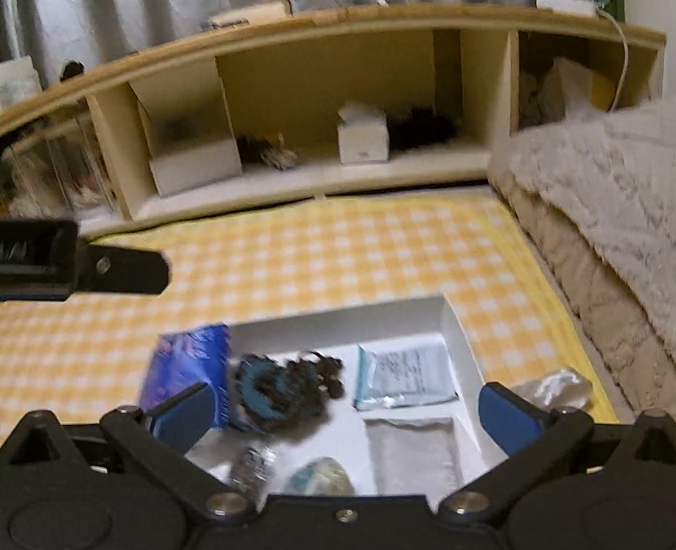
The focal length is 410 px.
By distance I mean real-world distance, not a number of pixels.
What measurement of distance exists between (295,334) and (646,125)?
47.3 centimetres

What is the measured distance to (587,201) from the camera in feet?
1.273

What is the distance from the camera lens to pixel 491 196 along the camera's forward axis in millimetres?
652

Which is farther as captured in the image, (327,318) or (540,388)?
(327,318)

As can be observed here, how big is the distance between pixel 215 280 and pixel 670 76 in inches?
35.97

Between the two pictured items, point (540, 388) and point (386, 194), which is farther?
point (386, 194)

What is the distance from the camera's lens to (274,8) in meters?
0.601

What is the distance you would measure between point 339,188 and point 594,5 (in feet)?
1.942

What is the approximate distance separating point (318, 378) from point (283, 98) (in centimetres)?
65.5

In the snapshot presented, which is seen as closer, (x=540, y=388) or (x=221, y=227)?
(x=540, y=388)

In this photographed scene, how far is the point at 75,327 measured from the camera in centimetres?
51.5

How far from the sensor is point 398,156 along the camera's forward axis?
0.753m

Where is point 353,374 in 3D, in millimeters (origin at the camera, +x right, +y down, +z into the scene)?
(15, 102, 412)

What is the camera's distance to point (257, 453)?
1.102 feet

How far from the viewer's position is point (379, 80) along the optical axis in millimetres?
811

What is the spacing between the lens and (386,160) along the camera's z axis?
733 mm

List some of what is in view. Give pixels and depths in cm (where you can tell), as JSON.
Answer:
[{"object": "beige blanket", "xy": [671, 242], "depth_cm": 28.8}, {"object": "light blue packet", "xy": [404, 370], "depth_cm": 39.4}, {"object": "white box", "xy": [457, 328], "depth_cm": 38.7}, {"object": "blue tissue pack", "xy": [189, 361], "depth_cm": 36.6}, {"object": "grey packet", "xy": [413, 452], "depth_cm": 31.1}, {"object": "crumpled clear plastic bag", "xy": [556, 388]}]

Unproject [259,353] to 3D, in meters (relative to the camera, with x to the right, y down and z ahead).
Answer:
(-0.087, 0.086, 0.442)
